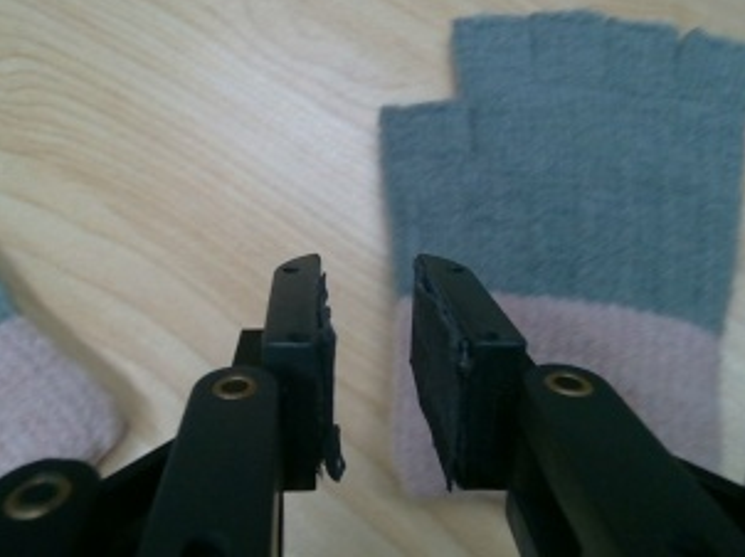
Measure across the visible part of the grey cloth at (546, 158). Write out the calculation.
Real span ~ 10.9 cm
Edge pixels: (383, 138), (738, 183)
Apparent span = sqrt((738 - 383)**2 + (183 - 138)**2) = 358 px
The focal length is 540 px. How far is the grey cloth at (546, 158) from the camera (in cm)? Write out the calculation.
Distance from the camera = focal length * real span / apparent span = 540 * 10.9 / 358 = 16.4 cm
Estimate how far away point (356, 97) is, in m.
0.186
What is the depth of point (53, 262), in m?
0.180
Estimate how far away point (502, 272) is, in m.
0.162
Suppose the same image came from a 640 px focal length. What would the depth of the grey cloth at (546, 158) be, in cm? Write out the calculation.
Distance from the camera = focal length * real span / apparent span = 640 * 10.9 / 358 = 19.5 cm
